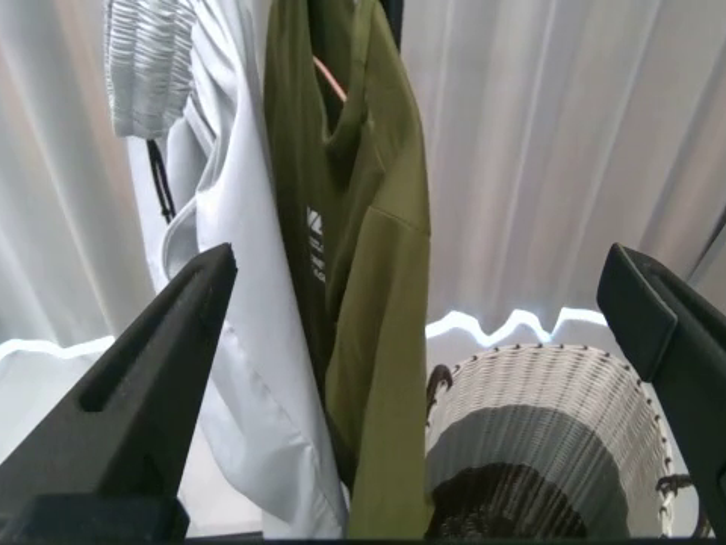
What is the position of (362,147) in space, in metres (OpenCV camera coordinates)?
(0.000, -0.077, 0.301)

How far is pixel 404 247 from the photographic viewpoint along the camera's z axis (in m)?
0.271

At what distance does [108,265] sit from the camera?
120.2 centimetres

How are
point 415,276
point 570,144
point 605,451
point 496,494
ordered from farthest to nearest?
point 570,144 > point 496,494 > point 605,451 > point 415,276

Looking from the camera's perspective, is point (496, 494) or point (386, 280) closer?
point (386, 280)

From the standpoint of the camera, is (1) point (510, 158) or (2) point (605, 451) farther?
(1) point (510, 158)

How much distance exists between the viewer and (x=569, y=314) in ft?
5.056

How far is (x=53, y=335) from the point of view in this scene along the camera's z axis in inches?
52.48

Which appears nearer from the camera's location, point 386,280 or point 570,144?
point 386,280

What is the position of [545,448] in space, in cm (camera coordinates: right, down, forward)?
(34.9, 33.6, 91.2)

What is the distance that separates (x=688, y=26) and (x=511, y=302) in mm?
822

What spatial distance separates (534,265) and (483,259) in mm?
158

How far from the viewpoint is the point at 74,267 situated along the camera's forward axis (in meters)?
1.227

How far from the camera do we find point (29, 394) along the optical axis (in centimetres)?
121.1

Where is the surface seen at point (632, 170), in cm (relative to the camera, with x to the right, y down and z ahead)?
(70.3, -26.6, 122.9)

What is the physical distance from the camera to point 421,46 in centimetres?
100.2

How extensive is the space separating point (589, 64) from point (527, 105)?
153 mm

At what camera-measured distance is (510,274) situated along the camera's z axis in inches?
55.61

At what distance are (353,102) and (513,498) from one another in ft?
3.010

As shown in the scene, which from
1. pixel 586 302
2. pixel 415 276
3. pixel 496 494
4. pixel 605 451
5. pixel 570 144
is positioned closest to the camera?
pixel 415 276

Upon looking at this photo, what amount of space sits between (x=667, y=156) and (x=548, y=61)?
463 millimetres

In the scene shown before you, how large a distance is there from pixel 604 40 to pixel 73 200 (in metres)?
1.206

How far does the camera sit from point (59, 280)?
1244mm
